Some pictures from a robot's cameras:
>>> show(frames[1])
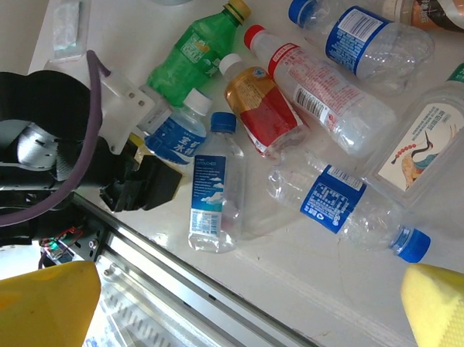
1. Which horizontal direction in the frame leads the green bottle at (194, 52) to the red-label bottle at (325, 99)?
Right
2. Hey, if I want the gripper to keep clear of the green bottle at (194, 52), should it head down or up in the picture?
Down
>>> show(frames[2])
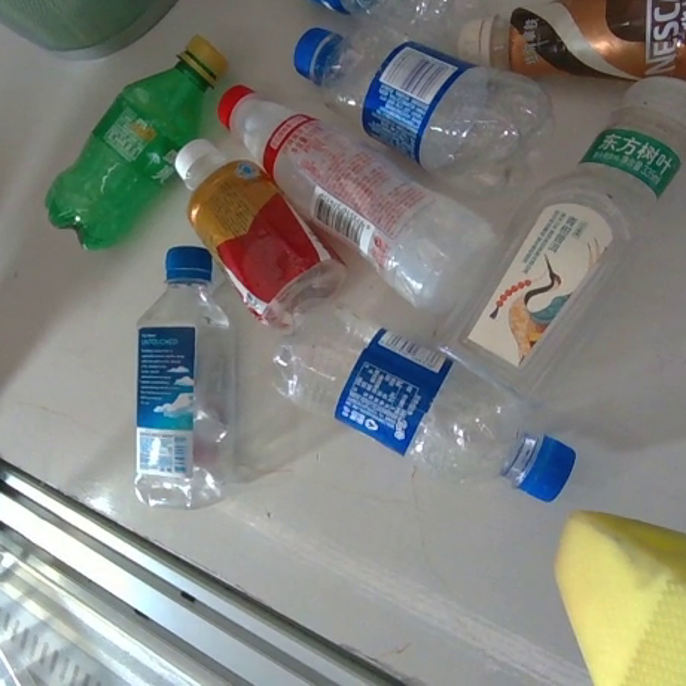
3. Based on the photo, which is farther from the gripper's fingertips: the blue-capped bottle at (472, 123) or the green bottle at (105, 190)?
The green bottle
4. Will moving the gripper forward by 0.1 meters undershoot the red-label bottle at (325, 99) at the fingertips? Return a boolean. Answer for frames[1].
True
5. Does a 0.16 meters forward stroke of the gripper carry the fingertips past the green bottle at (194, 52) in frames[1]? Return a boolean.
False
